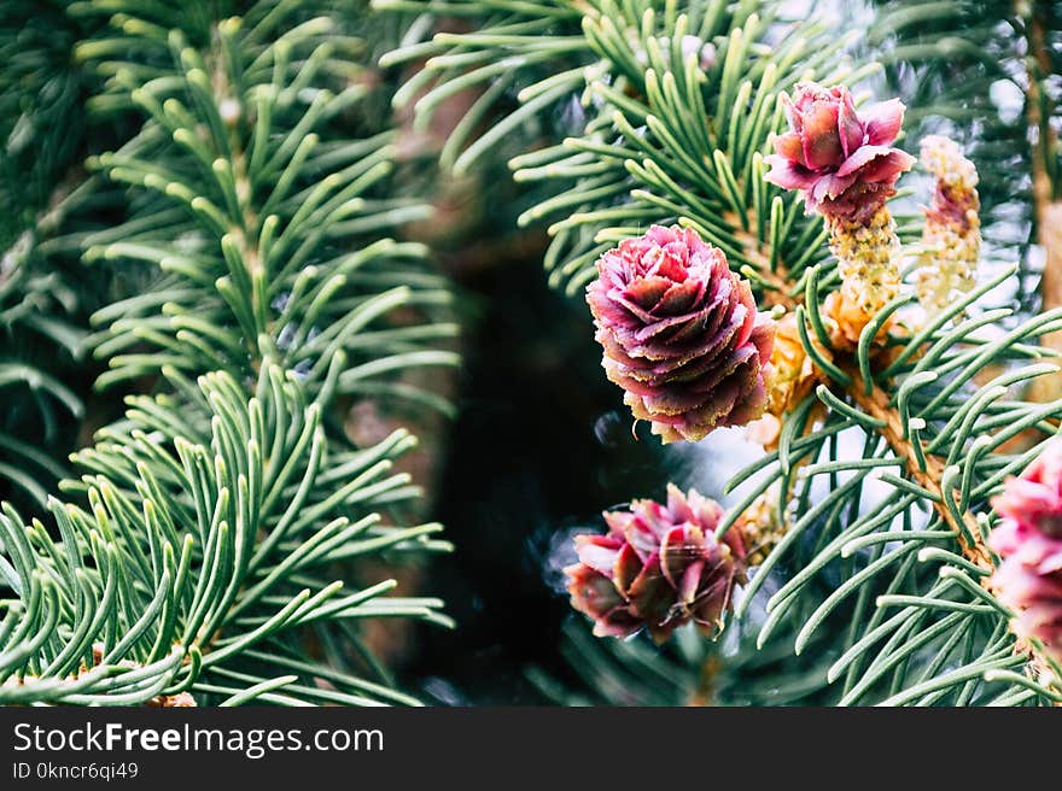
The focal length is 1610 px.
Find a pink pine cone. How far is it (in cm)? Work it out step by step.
Position in the image: (681, 334)
Edges: (632, 240), (727, 423)
Size in the image = sqrt((727 - 632)^2 + (423 - 240)^2) = 206 px
Real size: about 2.8 cm
Depth = focal length * real size / size in the image = 1610 * 2.8 / 206 = 21.9 cm
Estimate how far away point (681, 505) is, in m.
0.249
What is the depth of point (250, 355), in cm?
28.4
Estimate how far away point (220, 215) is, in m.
0.290
